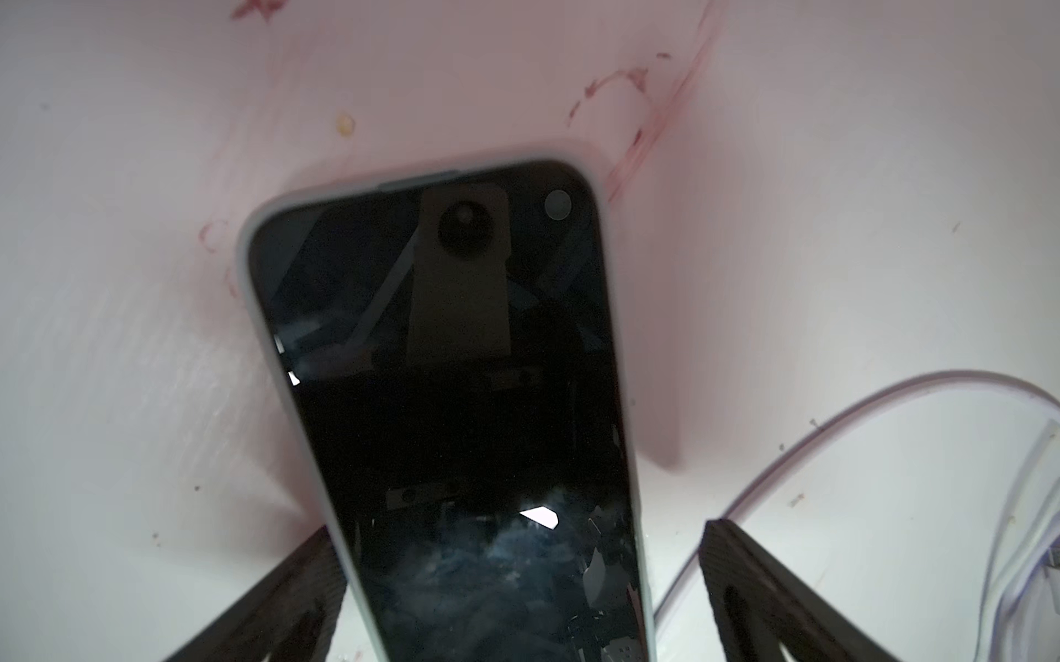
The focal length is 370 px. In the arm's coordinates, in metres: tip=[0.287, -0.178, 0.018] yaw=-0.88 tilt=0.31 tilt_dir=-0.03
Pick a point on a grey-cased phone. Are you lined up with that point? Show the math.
Grey-cased phone: pixel (448, 372)
Where the gripper would land: (525, 531)
Offset right in the image ≈ -0.017 m
Offset up in the image ≈ 0.042 m
Image right, in the arm's axes = (cos(yaw), sin(yaw)) = (cos(-0.88), sin(-0.88)) = (0.637, -0.771)
Image up, in the arm's axes = (-sin(yaw), cos(yaw)) = (0.771, 0.637)
Move = offset right × image right + offset up × image up = -0.017 × (0.637, -0.771) + 0.042 × (0.771, 0.637) = (0.022, 0.040) m
Goal = tip + move = (0.287, -0.178) + (0.022, 0.040) = (0.309, -0.138) m
Length of the move = √(0.022² + 0.040²) = 0.046 m
Lined up (within 0.02 m)? 0.046 ≥ 0.02, so no
